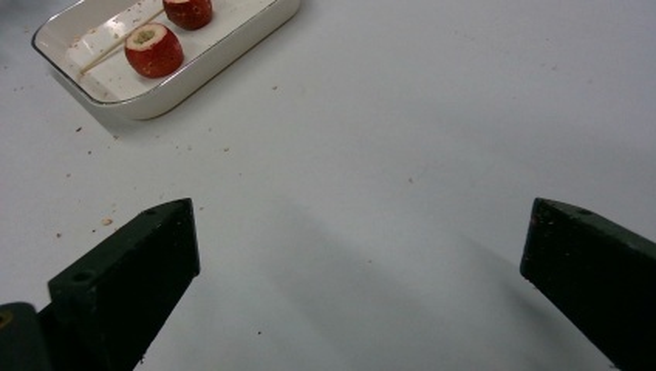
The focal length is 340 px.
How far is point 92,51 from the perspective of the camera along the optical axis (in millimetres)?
232

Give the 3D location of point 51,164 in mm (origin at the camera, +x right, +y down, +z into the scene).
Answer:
(-147, -11, 178)

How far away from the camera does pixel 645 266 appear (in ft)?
0.189

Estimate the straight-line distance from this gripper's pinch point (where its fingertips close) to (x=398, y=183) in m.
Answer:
0.029

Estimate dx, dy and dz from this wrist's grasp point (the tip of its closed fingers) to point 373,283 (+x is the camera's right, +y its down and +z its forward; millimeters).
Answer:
(7, 26, 0)

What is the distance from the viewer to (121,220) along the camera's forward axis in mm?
148

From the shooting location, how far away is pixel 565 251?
0.073 meters

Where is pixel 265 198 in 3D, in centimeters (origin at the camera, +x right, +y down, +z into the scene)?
(-2.6, 0.6, 14.0)

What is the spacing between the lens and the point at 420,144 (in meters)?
0.141

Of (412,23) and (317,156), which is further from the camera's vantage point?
(412,23)

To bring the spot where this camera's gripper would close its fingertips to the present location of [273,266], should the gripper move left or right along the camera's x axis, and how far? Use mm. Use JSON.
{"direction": "left", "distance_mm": 29}

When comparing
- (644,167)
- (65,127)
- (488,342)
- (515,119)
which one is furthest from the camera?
(65,127)

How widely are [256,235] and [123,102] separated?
3.92 inches

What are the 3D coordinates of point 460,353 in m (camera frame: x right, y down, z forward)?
(0.038, 0.049, 0.096)

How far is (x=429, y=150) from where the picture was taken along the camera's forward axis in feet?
0.454

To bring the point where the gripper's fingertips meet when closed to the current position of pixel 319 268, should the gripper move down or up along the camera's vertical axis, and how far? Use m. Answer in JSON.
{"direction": "down", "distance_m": 0.023}

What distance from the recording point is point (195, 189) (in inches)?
5.91

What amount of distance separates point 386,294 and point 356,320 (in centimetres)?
1.3

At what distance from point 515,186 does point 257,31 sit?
0.520ft

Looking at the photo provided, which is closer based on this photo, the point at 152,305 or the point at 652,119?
the point at 152,305

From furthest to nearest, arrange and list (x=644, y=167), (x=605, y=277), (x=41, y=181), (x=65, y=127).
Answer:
(x=65, y=127)
(x=41, y=181)
(x=644, y=167)
(x=605, y=277)

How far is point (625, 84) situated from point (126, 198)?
22.3 centimetres

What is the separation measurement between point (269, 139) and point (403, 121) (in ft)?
0.203

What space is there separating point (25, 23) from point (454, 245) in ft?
1.251

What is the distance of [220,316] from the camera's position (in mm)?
116

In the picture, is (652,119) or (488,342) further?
(652,119)

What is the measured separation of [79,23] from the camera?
0.245m
